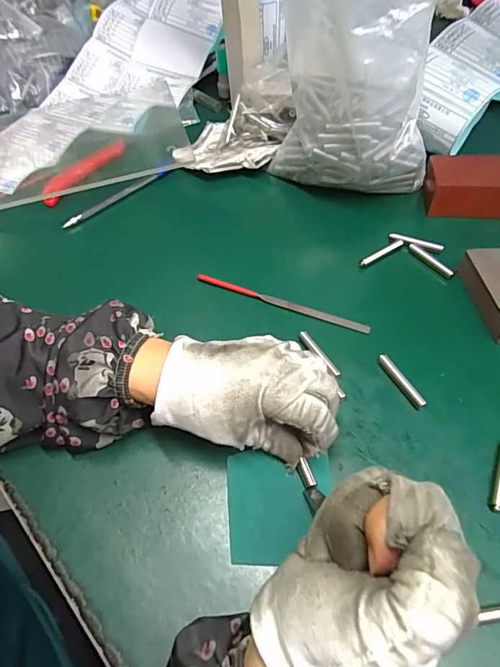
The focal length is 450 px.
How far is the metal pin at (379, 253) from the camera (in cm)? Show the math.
Opposite edges: (359, 267), (403, 241)
True span: about 4.7 cm
Span in pixels = sqrt((403 - 359)^2 + (267 - 241)^2) = 51 px
Distance from the camera = focal length * true span / span in pixels = 450 * 4.7 / 51 = 41.5 cm
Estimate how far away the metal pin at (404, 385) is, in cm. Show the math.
Opposite edges: (379, 355), (423, 408)
True span: about 5.1 cm
Span in pixels = sqrt((423 - 379)^2 + (408 - 355)^2) = 69 px
Distance from the camera = focal length * true span / span in pixels = 450 * 5.1 / 69 = 33.3 cm
